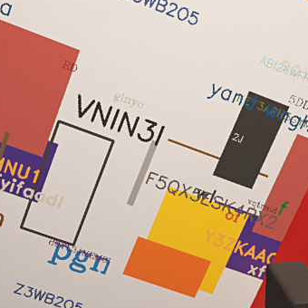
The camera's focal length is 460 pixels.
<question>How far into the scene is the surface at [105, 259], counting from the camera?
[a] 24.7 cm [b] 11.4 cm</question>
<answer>[a] 24.7 cm</answer>
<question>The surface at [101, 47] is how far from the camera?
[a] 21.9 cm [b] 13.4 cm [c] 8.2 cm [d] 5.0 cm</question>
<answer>[a] 21.9 cm</answer>
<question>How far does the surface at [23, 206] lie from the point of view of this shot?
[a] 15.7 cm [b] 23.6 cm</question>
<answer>[b] 23.6 cm</answer>
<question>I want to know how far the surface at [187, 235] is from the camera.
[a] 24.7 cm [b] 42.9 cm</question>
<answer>[a] 24.7 cm</answer>
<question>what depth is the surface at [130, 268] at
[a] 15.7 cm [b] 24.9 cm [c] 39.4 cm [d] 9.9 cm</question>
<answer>[b] 24.9 cm</answer>
